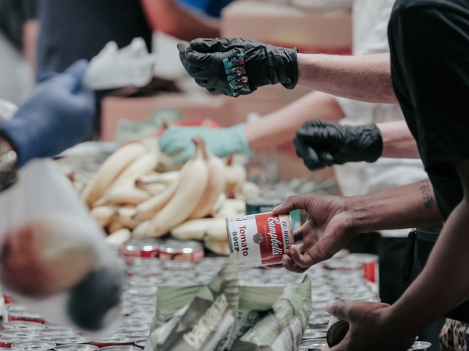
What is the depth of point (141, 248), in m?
4.063
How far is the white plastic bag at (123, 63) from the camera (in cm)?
269.6
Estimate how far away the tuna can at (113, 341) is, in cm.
309.4
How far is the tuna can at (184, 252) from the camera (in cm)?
403.4
